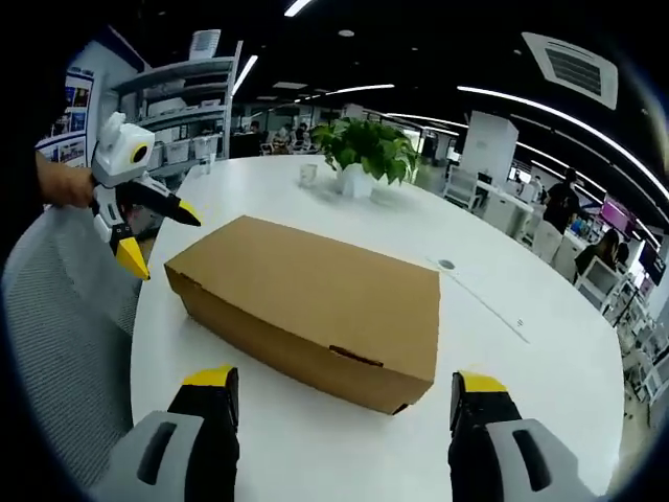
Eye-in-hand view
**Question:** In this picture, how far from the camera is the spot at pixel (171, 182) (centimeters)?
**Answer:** 234.1cm

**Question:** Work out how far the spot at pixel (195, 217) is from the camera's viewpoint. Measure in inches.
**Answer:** 10.0in

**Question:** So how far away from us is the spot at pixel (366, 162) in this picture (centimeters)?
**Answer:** 61.2cm

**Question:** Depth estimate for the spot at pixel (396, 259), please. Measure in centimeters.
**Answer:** 26.4cm

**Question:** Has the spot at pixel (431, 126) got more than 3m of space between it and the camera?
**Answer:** yes

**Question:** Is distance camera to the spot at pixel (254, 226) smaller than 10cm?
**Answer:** no

